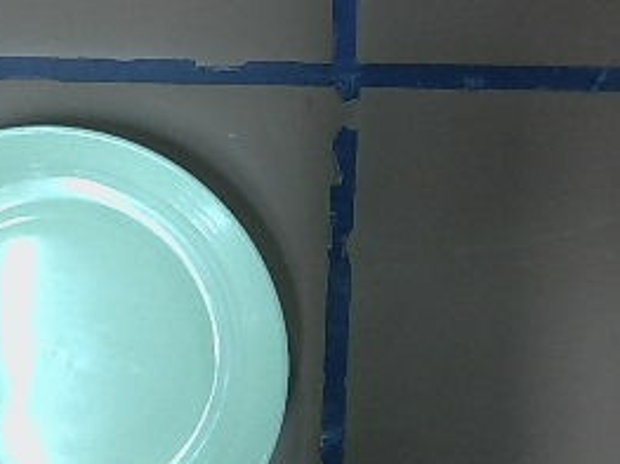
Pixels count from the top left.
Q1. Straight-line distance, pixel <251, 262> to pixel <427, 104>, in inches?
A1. 4.0 inches

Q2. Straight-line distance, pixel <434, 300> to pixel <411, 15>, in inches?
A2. 4.9 inches

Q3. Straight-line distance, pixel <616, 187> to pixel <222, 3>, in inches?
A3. 7.3 inches

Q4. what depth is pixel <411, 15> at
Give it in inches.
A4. 18.6 inches

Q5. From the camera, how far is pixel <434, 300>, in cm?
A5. 48.9 centimetres

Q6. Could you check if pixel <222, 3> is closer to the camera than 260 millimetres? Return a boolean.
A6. false

